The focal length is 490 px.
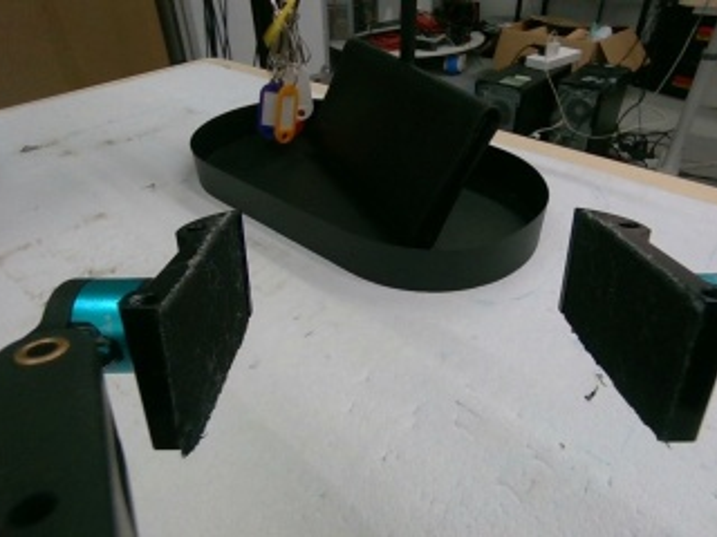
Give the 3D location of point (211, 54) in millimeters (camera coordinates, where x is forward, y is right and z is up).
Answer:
(1311, -394, 576)

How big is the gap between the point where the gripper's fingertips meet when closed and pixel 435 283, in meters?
0.165

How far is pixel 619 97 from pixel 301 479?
183.0 centimetres

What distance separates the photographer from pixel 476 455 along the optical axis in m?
0.196

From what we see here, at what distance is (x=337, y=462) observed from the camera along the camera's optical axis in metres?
0.196

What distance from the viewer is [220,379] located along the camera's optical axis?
9.6 cm

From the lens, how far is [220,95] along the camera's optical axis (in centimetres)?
58.5

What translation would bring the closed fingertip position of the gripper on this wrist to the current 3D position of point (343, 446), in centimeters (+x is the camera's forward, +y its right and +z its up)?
(8.9, -1.7, -6.7)

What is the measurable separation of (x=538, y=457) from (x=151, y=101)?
0.561 m

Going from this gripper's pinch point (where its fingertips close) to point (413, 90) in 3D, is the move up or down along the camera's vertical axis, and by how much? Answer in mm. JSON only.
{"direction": "up", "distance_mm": 121}

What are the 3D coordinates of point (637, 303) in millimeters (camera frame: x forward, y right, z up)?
(84, 49, -6)

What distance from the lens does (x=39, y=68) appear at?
1731mm

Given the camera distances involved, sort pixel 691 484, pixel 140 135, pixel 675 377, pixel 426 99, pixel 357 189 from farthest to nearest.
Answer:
pixel 140 135, pixel 357 189, pixel 426 99, pixel 691 484, pixel 675 377

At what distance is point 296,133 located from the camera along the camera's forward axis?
447 millimetres

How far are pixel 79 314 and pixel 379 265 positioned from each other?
0.662 feet

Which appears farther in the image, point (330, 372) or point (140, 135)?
point (140, 135)

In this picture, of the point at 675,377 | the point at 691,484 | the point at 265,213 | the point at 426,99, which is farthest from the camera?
the point at 265,213

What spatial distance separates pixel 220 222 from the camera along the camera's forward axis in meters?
0.102

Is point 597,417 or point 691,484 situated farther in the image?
point 597,417

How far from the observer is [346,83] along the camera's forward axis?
0.383 m

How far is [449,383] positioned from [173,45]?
202.9 cm

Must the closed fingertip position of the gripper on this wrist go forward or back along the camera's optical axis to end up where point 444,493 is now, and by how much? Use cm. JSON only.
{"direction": "forward", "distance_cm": 7.2}

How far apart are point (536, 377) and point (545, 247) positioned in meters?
0.111

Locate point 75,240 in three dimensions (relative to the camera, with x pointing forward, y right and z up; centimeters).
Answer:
(33.4, -19.3, 1.9)

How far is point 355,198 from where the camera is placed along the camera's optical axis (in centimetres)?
36.6

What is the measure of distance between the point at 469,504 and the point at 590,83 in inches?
65.90

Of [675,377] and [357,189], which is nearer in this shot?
[675,377]
